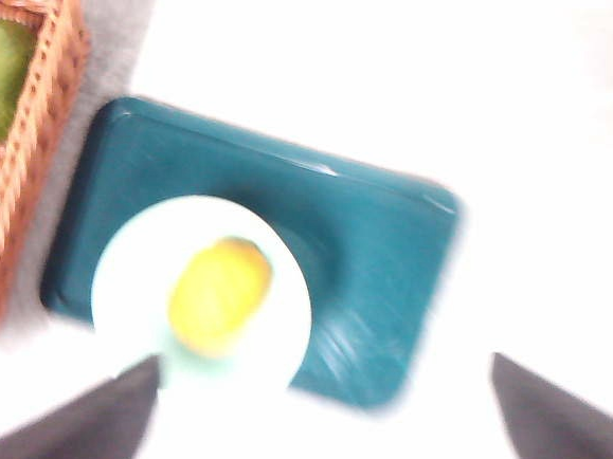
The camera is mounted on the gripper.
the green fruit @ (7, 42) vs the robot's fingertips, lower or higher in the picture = higher
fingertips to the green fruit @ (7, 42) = 0.286 m
